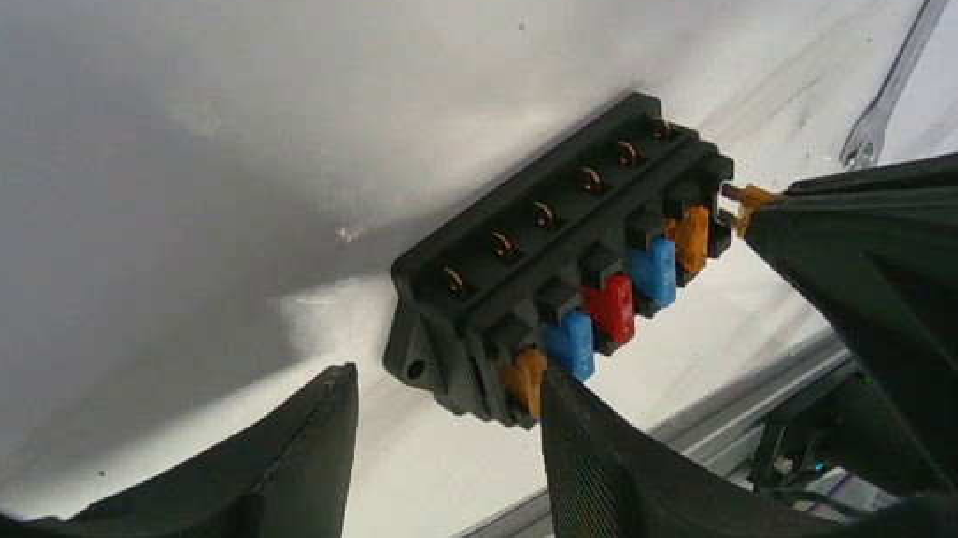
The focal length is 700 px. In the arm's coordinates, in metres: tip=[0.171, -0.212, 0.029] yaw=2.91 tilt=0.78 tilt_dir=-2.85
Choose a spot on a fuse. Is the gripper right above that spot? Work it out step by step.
Fuse: at (567, 338)
Going straight down, the gripper lands at: (357, 326)
Gap right in the image ≈ 0.033 m
Gap up in the image ≈ 0.001 m
Image right, in the arm's axes = (cos(yaw), sin(yaw)) = (cos(2.91), sin(2.91)) = (-0.973, 0.230)
Image up, in the arm's axes = (-sin(yaw), cos(yaw)) = (-0.230, -0.973)
Move = gap right × image right + gap up × image up = 0.033 × (-0.973, 0.230) + 0.001 × (-0.230, -0.973) = (-0.032, 0.007) m
Goal = tip + move = (0.171, -0.212) + (-0.032, 0.007) = (0.139, -0.205) m
Distance to move = √((-0.032)² + 0.007²) = 0.033 m
Lined up (within 0.02 m)? 0.033 ≥ 0.02, so no
